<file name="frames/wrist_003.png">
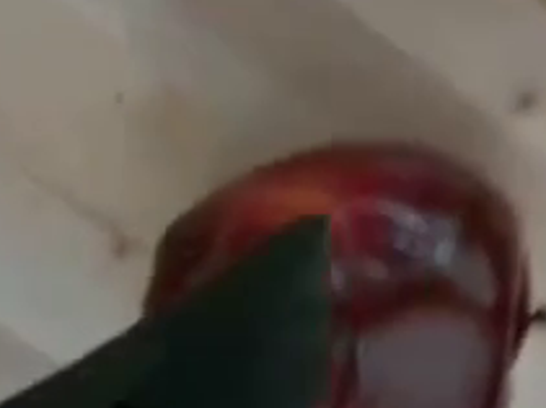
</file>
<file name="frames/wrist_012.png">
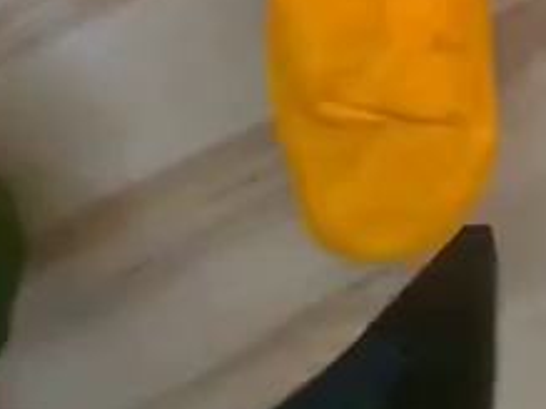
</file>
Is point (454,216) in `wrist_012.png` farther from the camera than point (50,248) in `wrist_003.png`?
No.
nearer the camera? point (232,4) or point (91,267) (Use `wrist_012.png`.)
Point (232,4).
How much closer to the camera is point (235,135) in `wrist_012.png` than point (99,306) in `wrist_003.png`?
4.5 centimetres.
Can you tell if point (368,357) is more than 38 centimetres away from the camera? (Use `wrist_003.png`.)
No.
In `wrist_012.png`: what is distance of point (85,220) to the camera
Around 23.6 centimetres.
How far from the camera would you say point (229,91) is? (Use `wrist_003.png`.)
Around 23.3 centimetres.
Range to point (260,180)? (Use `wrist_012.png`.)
Around 22.3 centimetres.
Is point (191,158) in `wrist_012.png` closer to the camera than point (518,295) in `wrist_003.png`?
No.
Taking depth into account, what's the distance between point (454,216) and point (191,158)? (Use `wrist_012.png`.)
Around 7.8 centimetres.
